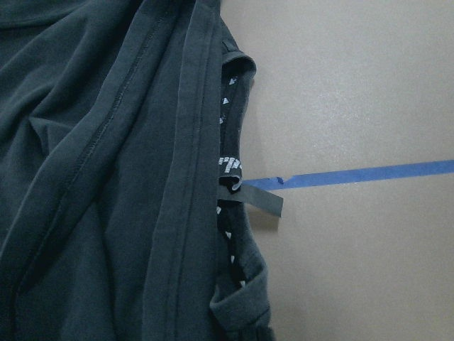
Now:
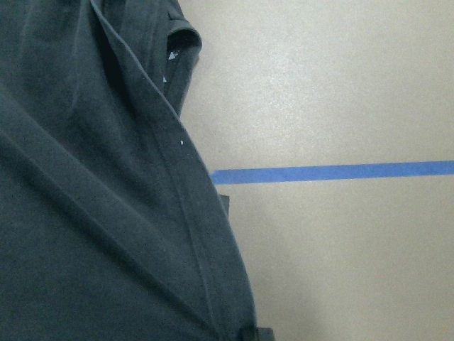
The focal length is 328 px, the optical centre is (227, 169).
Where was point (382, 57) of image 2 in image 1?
[441, 64]
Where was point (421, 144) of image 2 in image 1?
out of view
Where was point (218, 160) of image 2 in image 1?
[294, 166]
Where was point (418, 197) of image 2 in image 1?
out of view
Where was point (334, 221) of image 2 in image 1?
[413, 215]
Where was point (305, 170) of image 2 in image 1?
[378, 171]
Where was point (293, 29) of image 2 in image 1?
[351, 50]
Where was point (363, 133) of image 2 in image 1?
[432, 133]
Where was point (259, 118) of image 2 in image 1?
[328, 128]
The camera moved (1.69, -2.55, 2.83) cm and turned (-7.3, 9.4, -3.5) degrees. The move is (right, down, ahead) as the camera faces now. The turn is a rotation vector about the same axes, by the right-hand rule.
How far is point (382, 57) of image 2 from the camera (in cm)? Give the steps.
Match in image 1: (441, 64)
Lens distortion: small
Corrected for the turn = (441, 64) rotated by (7.3, -9.4, 3.5) degrees = (385, 39)
Shift in y = 39 - 57 = -18 px
Pixels from centre = 39 - 169 = -130 px
Depth = (focal length * move down - pixels from centre * move ahead) / shift = (328 * (-2.55) - (-130) * 2.83) / (-18) = (-836.4 - (-367.9)) / (-18) = -468.5 / (-18) = 26.0 cm
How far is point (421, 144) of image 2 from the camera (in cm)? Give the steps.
Match in image 1: out of view, so can't triangulate
Estimated depth ~ 23.4 cm
